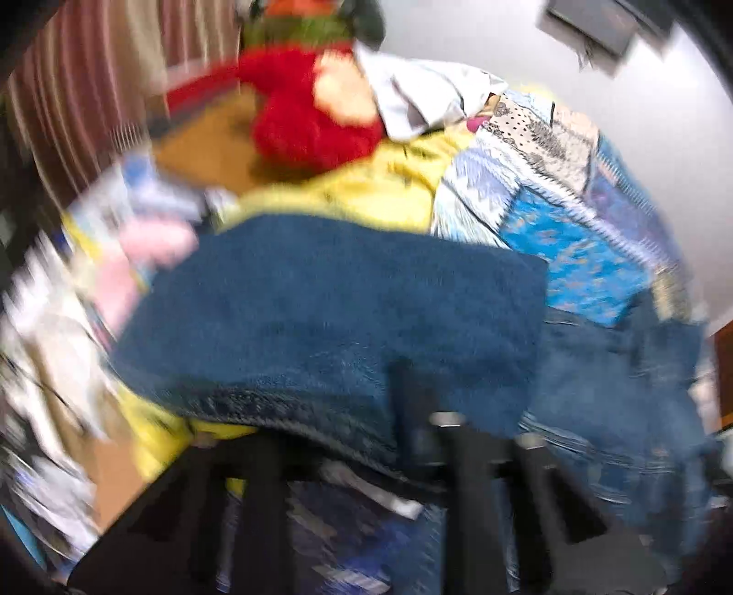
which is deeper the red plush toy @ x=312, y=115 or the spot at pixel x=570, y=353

red plush toy @ x=312, y=115

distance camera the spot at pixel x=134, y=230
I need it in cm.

30.2

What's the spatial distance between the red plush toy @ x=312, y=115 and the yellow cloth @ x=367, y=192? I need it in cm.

16.1

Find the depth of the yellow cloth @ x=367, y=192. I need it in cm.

21.7

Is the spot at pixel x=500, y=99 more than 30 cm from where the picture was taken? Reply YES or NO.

YES

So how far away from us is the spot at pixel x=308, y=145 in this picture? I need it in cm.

28.6

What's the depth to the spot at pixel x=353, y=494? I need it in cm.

14.3

